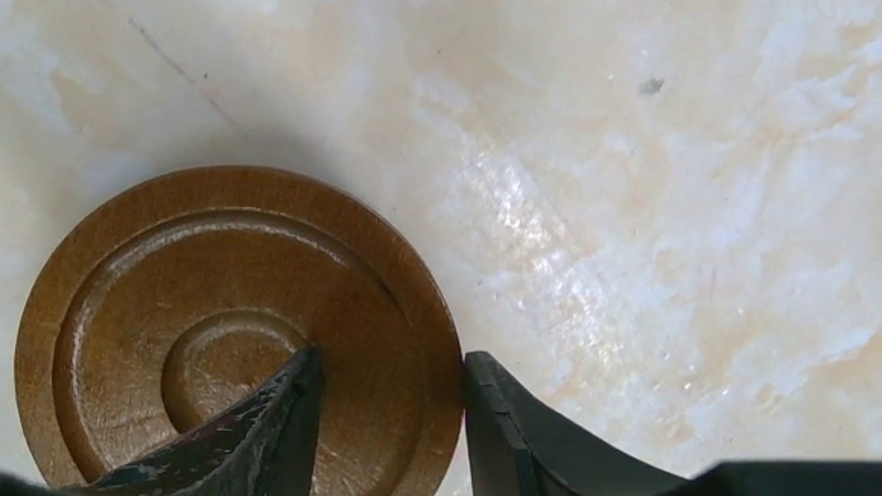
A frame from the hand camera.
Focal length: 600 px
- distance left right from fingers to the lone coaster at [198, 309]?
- About 47 millimetres left.
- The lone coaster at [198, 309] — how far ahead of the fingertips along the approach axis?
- About 7 millimetres along the axis.
